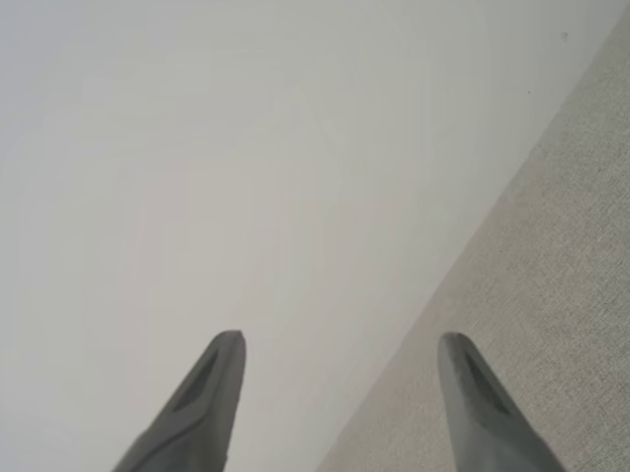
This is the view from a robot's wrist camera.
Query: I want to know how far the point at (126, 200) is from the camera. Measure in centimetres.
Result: 58 centimetres or so.
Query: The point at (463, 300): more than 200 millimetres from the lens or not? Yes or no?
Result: Yes
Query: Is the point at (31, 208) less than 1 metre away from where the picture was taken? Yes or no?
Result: Yes
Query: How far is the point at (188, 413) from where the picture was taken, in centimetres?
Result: It's 9 centimetres away.
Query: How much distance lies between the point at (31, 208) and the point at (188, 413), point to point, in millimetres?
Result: It comes to 593 millimetres.
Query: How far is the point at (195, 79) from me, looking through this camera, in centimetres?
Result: 54 centimetres from the camera.
